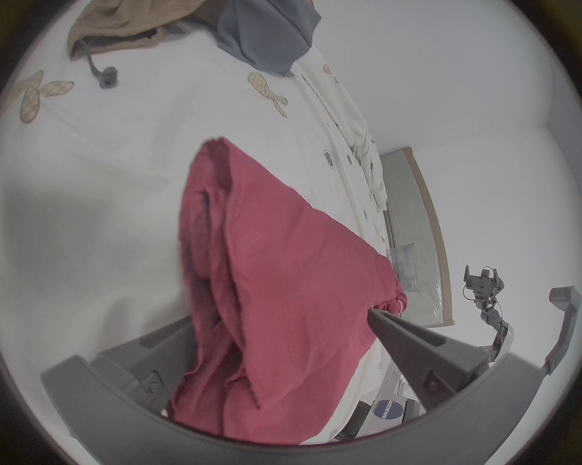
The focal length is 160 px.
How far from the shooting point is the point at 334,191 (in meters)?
0.281

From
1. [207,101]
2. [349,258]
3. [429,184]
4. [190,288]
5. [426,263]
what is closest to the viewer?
[190,288]

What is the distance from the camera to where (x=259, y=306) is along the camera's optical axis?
0.241 feet

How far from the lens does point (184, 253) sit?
0.069 metres

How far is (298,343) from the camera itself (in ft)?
0.288

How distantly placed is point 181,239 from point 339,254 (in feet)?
0.469

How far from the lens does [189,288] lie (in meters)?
0.067

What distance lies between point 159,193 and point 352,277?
7.75 inches

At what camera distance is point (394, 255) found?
65.9 centimetres

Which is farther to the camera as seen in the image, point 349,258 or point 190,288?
point 349,258

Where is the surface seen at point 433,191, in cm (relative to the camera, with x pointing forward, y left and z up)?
(103.8, -122.3, 36.7)

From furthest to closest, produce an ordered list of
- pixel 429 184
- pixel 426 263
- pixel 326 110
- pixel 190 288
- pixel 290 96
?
pixel 429 184, pixel 426 263, pixel 326 110, pixel 290 96, pixel 190 288

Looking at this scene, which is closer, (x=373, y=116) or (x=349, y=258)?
(x=349, y=258)

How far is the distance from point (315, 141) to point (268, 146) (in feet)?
0.505

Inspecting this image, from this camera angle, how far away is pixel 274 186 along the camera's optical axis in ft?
0.327

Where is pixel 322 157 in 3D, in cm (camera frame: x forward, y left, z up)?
(27.5, -5.9, 14.4)

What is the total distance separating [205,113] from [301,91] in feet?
1.051

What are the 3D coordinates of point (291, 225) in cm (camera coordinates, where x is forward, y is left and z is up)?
(10.7, 0.0, 0.6)

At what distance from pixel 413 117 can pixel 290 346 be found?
1550 mm

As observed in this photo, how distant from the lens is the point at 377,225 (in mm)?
670

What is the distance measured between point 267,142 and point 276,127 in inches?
1.68

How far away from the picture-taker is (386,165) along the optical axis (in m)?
1.221
